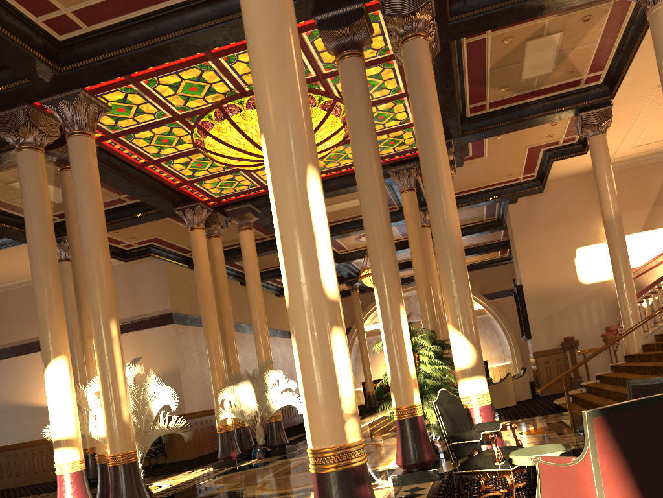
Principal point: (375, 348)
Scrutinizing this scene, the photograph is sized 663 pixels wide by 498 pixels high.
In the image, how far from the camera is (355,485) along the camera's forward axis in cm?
343

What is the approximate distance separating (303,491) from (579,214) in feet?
42.6

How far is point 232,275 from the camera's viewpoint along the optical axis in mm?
20541

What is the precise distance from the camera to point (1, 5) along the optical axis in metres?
6.31

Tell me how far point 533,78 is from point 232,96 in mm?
5327

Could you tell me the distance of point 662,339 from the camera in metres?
10.7

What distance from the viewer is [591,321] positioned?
16634 mm

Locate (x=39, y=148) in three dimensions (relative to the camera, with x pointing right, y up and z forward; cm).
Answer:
(-484, 286, 804)

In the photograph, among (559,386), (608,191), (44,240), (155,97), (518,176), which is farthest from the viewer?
(559,386)

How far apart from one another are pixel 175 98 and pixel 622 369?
29.8 feet

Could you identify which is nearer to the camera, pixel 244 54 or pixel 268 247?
pixel 244 54

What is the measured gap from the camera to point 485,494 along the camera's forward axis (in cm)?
514

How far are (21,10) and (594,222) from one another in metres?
14.7

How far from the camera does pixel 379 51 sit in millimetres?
8517

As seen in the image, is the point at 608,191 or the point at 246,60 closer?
the point at 246,60

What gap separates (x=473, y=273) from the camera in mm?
28408

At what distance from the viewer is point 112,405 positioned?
7.54m

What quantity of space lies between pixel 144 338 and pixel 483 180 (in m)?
10.8

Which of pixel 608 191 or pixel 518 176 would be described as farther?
pixel 518 176

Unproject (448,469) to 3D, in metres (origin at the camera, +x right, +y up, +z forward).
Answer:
(0.95, -1.54, 7.21)

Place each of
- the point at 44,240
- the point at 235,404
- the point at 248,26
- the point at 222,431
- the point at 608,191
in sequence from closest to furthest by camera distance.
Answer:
the point at 248,26 → the point at 44,240 → the point at 608,191 → the point at 222,431 → the point at 235,404

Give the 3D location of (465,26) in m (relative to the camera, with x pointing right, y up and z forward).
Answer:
(1.18, 4.46, 7.80)

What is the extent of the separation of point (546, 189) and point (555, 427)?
995cm
